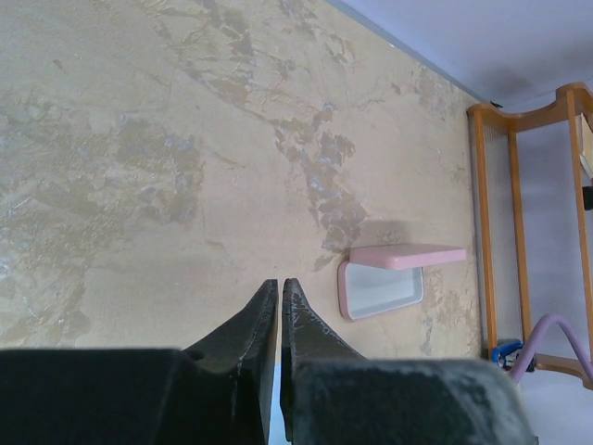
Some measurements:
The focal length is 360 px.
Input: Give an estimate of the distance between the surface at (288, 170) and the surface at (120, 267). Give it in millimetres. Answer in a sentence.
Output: Going straight from the surface at (288, 170) to the surface at (120, 267) covers 193 mm.
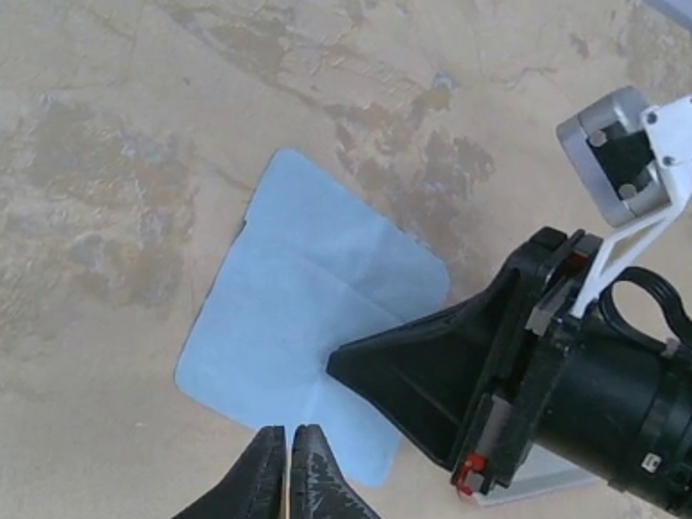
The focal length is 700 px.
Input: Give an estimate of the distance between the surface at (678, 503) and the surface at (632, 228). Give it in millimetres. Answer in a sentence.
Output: Going straight from the surface at (678, 503) to the surface at (632, 228) covers 101 mm.
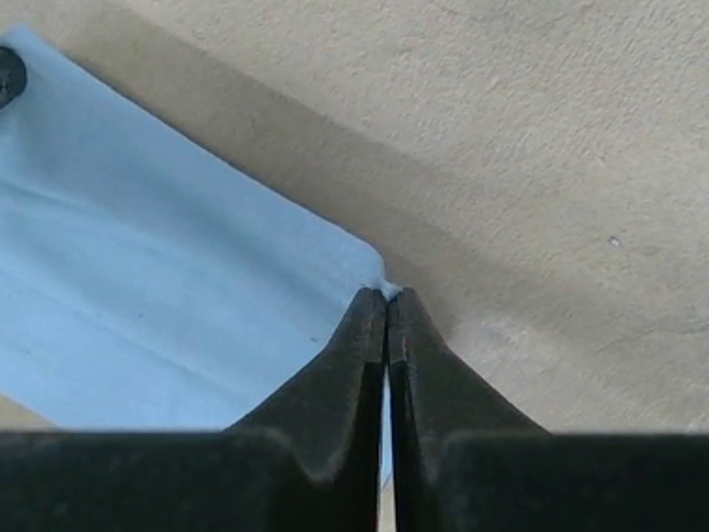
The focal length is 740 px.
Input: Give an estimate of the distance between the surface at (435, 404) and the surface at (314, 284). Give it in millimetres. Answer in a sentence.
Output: Going straight from the surface at (435, 404) to the surface at (314, 284) covers 94 mm.
